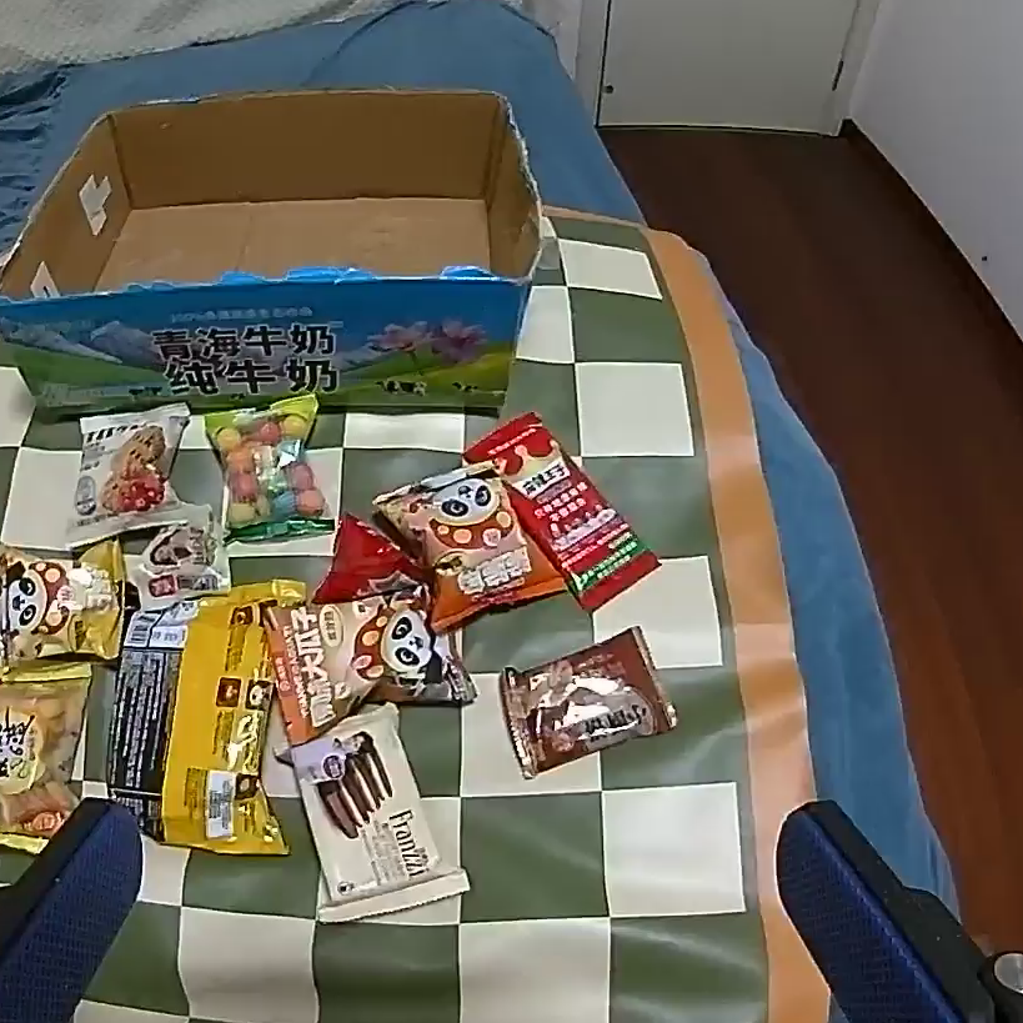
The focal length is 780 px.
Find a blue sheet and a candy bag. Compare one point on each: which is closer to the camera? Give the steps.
Blue sheet: pixel (472, 44), depth ~ 128.9 cm
Candy bag: pixel (264, 450), depth ~ 47.6 cm
Depths: 47.6 < 128.9
Closer: candy bag
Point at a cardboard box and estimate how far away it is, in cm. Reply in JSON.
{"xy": [347, 246], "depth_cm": 56.6}
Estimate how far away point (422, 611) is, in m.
0.450
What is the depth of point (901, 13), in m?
1.392
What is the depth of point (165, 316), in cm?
40.9
